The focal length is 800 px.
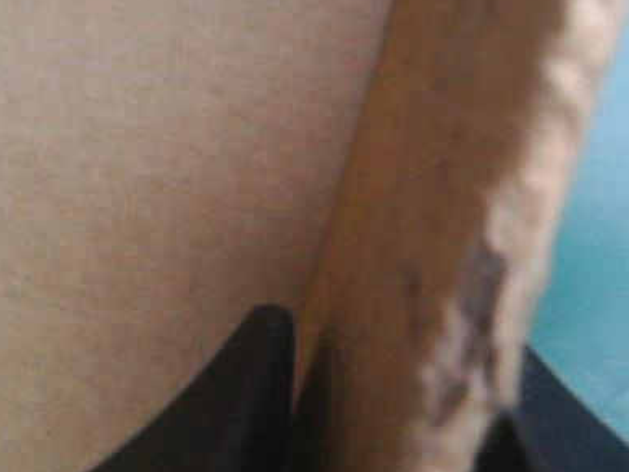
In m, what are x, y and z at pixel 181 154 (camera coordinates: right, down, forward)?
(-0.024, -0.015, 0.147)

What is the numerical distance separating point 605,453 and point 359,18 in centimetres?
8.6

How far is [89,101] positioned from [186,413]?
76 millimetres

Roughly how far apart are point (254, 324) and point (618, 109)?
80 mm

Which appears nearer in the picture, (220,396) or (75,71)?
(220,396)

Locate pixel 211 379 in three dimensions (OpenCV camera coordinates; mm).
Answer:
(-12, 17, 98)

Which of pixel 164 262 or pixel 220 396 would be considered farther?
pixel 164 262

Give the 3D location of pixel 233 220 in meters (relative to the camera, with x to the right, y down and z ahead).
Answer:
(-0.015, -0.003, 0.149)

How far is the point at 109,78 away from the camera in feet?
0.478

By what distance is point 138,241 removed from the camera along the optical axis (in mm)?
152

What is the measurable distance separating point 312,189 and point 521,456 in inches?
2.88

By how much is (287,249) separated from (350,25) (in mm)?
43

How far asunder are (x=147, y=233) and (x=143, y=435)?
6.9cm

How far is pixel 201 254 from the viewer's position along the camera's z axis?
0.151 m

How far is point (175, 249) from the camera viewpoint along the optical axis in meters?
0.151

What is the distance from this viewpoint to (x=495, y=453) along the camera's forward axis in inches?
3.75

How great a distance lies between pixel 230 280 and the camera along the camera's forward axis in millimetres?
152

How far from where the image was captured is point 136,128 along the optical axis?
0.147 metres

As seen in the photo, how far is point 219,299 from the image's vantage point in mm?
153

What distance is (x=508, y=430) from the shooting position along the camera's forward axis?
90mm
